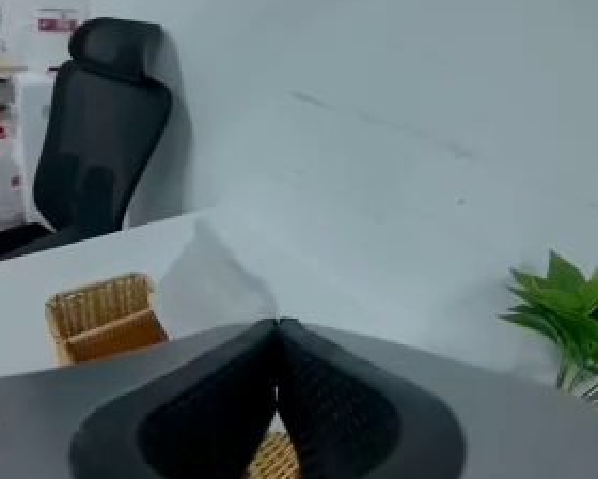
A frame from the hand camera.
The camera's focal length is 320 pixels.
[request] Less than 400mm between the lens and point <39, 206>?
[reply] No
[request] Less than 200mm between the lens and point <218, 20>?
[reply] No
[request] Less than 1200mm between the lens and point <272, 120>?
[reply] Yes
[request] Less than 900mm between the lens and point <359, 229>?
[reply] Yes
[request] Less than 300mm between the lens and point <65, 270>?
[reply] No
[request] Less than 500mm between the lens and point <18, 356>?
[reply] Yes
